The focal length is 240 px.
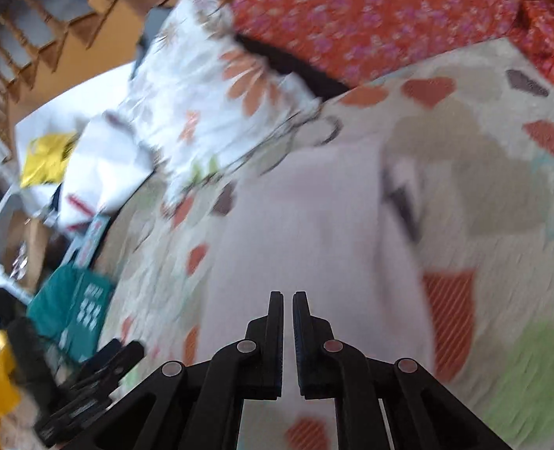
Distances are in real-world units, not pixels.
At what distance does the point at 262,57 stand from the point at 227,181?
0.887 ft

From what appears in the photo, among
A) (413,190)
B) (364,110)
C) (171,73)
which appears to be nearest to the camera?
(413,190)

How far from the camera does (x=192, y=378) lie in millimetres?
65

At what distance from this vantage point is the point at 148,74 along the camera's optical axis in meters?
0.426

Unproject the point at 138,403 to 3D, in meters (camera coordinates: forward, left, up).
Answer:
(0.047, 0.042, -0.052)

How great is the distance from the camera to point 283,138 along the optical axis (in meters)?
0.423

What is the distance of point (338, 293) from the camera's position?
16.2 centimetres

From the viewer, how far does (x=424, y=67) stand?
0.293 metres

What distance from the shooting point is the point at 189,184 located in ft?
1.861

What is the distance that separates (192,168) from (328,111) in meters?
0.328

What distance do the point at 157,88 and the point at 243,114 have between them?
23.6 cm

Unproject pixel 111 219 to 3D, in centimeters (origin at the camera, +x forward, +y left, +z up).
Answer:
(74.8, 62.2, 2.7)

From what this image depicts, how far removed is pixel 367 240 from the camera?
178mm

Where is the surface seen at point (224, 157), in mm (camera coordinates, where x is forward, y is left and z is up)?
(486, 110, 143)

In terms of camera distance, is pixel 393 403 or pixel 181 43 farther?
pixel 181 43

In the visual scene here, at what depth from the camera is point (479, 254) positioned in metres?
0.144

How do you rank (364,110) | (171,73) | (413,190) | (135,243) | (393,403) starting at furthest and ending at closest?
(135,243) > (171,73) > (364,110) > (413,190) > (393,403)

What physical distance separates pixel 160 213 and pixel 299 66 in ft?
1.747

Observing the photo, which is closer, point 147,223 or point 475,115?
point 475,115

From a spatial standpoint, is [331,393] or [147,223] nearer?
[331,393]

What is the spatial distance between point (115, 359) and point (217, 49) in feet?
1.590

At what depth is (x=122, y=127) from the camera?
2.337 ft

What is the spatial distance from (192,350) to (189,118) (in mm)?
448
